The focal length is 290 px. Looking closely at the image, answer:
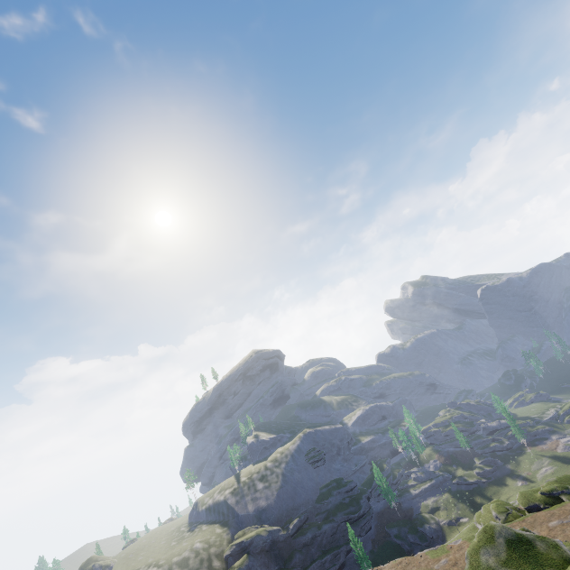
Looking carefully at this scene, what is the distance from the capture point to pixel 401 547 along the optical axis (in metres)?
79.8

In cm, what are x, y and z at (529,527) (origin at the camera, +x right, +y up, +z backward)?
(3354, -3325, -3964)

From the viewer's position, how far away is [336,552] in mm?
77885

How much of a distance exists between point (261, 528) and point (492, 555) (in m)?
70.5

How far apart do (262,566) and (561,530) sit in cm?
6697

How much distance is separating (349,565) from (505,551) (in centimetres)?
7122

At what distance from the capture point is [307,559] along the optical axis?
251ft

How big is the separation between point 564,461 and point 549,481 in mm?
49221

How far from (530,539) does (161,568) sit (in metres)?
89.7

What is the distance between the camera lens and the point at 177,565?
76222 millimetres

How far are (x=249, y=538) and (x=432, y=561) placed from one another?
53.2m

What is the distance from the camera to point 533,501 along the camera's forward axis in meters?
43.6

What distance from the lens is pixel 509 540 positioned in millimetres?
29078

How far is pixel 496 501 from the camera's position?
156 ft

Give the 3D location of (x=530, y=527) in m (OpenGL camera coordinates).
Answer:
(33.61, -33.20, -39.58)

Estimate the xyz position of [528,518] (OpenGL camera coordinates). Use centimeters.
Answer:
(3476, -3331, -4124)

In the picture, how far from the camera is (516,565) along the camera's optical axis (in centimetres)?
2723

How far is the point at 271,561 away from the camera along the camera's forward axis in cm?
7445
